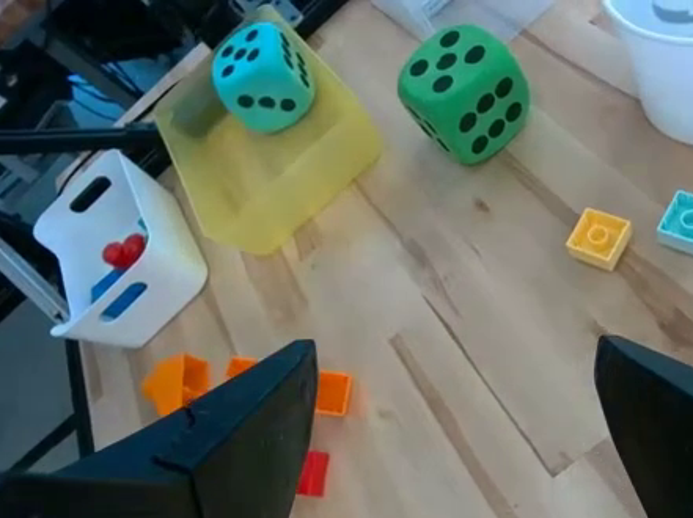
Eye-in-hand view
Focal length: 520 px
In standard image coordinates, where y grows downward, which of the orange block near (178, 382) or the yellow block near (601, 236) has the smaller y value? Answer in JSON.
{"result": "the yellow block"}
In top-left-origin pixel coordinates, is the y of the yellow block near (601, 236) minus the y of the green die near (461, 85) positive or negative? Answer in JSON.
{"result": "positive"}
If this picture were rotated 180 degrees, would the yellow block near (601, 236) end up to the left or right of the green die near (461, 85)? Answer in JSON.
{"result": "left"}
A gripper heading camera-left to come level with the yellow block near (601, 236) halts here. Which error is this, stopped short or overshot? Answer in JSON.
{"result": "overshot"}
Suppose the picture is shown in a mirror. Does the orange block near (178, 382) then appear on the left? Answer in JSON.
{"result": "no"}
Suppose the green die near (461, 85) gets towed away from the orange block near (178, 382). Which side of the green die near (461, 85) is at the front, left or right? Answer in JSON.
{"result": "right"}
